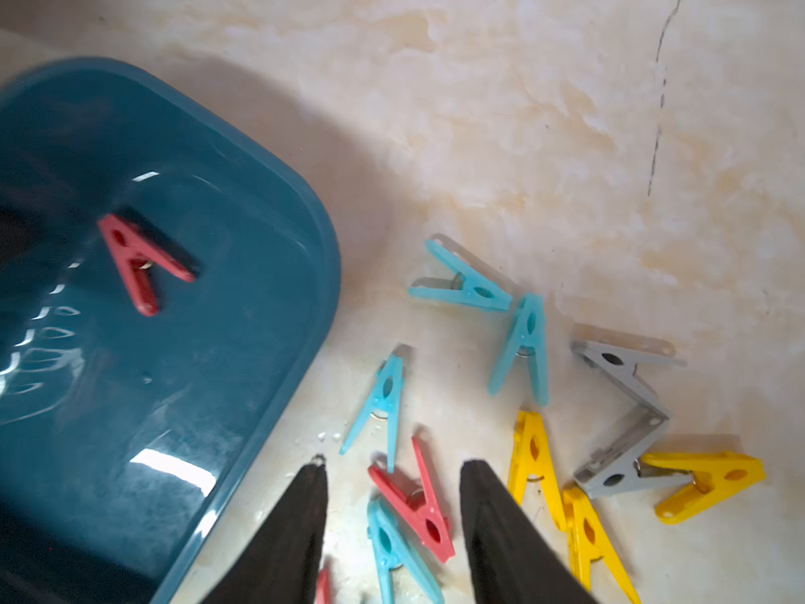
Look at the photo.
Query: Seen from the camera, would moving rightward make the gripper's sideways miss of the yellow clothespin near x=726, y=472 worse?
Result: No.
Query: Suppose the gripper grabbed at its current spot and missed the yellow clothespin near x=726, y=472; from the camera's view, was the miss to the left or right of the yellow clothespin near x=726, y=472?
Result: Left.
